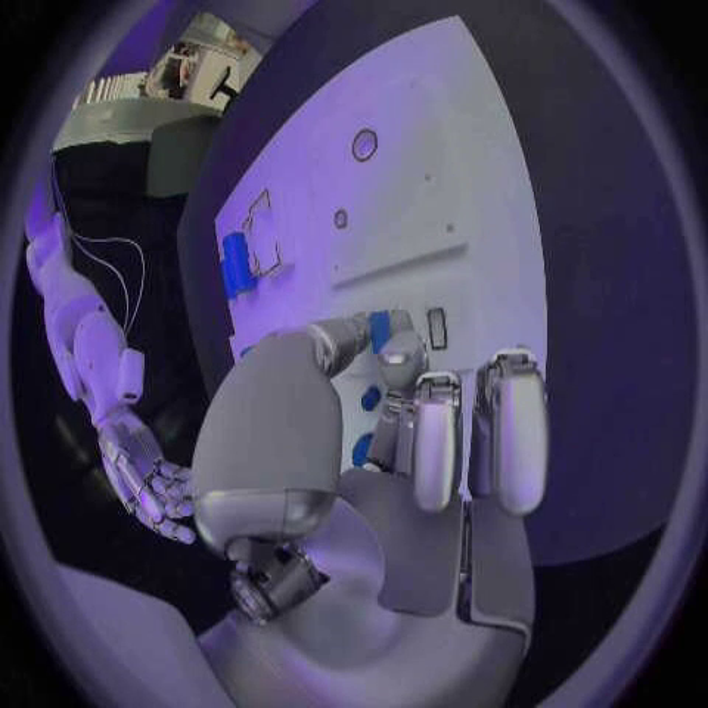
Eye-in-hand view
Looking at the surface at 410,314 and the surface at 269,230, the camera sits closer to the surface at 410,314.
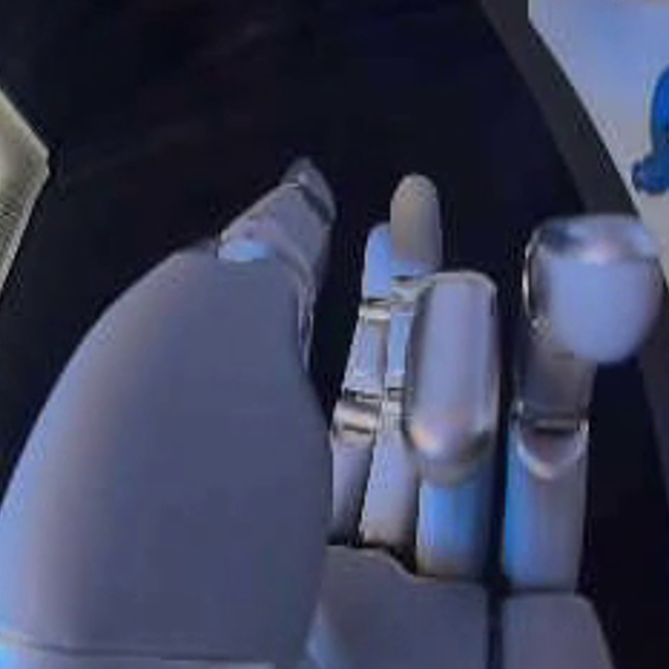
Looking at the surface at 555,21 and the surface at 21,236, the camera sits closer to the surface at 555,21.
